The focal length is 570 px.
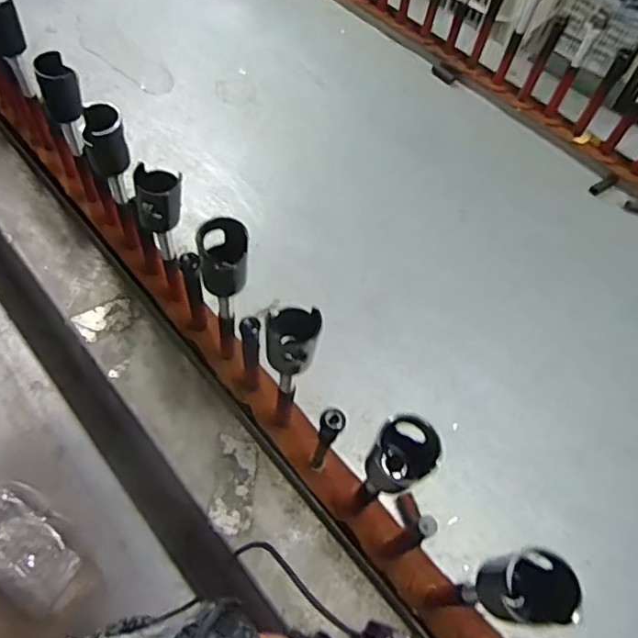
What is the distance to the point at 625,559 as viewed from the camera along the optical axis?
0.647m

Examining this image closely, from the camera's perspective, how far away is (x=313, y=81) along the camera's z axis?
969mm

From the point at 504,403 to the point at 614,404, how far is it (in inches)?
5.26

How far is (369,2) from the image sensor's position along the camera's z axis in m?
1.049

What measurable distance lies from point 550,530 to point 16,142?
34.22 inches

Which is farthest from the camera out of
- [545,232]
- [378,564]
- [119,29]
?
[119,29]

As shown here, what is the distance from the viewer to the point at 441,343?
2.462 feet

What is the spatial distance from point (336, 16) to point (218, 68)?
289 millimetres

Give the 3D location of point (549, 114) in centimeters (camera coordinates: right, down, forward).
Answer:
(37.7, -34.0, 93.4)

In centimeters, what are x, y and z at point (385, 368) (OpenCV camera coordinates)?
(8.0, 5.8, 71.7)

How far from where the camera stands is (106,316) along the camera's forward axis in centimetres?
69.7

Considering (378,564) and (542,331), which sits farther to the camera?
(542,331)

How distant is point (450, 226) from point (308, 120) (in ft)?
0.969

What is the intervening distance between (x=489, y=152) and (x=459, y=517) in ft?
1.871

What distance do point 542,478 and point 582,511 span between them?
0.049 metres

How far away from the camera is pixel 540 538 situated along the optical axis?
0.632 m

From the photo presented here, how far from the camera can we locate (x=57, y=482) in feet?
2.517

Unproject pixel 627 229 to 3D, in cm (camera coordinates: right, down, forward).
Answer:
(44.8, -13.4, 85.5)

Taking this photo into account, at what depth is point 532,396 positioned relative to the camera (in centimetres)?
71.7

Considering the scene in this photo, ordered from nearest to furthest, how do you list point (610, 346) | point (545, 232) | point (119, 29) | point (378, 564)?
point (378, 564), point (610, 346), point (545, 232), point (119, 29)

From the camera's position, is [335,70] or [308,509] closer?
[308,509]

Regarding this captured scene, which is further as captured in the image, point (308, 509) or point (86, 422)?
point (86, 422)

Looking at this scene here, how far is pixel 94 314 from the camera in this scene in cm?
69.5
